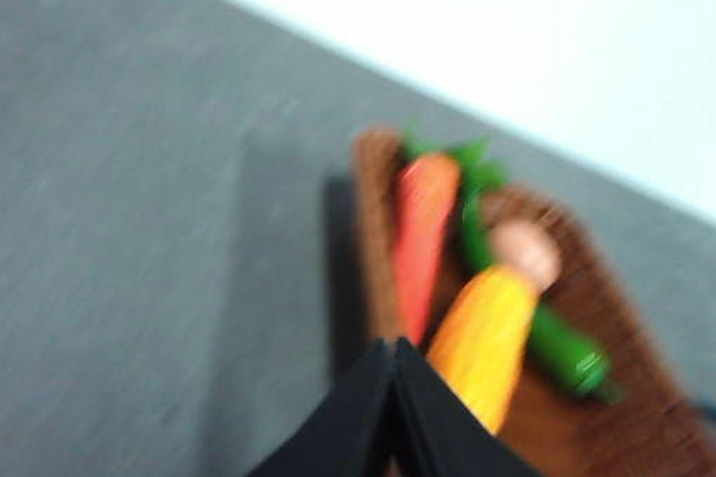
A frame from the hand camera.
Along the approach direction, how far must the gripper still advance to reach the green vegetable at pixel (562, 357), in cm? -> 22.0 cm
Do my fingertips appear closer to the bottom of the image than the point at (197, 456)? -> no
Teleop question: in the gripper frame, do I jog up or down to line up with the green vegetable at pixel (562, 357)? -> down
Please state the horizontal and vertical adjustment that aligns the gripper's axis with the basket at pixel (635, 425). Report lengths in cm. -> right: 13.6 cm and down: 17.3 cm
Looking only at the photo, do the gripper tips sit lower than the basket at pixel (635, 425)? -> no
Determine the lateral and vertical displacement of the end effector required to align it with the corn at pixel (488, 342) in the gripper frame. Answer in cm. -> right: 4.8 cm and down: 11.1 cm
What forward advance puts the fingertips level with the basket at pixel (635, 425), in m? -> 0.188 m
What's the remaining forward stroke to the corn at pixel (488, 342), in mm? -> 176 mm
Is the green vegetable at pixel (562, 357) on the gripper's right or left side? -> right
